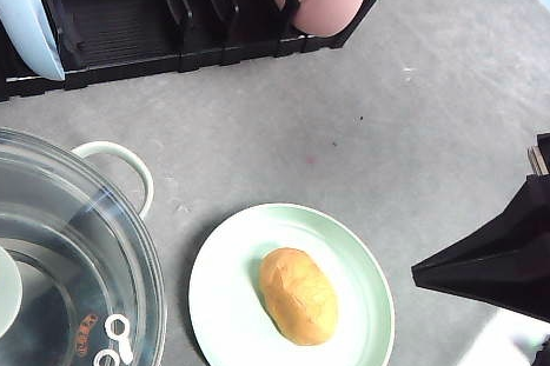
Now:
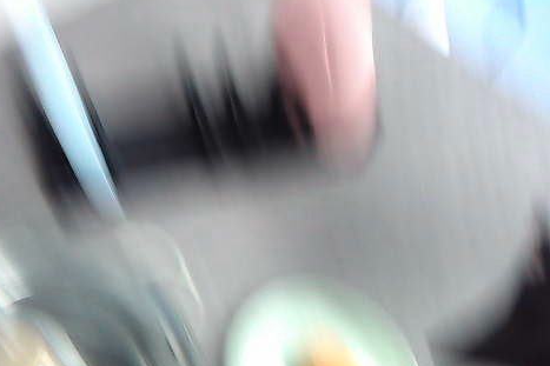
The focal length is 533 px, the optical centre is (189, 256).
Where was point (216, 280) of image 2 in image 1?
[180, 182]
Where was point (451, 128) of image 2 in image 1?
[447, 19]
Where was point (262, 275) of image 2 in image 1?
[231, 179]
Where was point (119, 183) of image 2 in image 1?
[71, 62]
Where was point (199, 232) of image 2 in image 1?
[163, 126]
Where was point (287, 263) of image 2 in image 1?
[260, 165]
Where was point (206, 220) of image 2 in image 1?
[172, 113]
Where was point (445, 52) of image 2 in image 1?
out of view
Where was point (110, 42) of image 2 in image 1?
out of view
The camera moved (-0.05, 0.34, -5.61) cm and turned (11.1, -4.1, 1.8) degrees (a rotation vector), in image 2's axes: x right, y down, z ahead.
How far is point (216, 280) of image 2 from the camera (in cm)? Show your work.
Same point in image 1: (180, 182)
Lens distortion: small
Corrected for the turn = (180, 182) rotated by (-11.1, 4.1, -1.8) degrees = (218, 285)
Shift in y = 285 − 280 = 5 px, too small to triangulate
Estimated depth ≈ 59.8 cm
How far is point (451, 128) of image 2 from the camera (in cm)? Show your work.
Same point in image 1: (447, 19)
Lens distortion: small
Corrected for the turn = (447, 19) rotated by (-11.1, 4.1, -1.8) degrees = (471, 120)
Shift in x = 471 − 451 = 20 px
Pixels from centre = 471 − 189 = 282 px
Depth = (focal length × move right − pixels from centre × move ahead) / shift = (533 × (-0.05) − 282 × (-5.61)) / 20 = (-26.65 − (-1582.02)) / 20 = 1555.37 / 20 = 77.8 cm
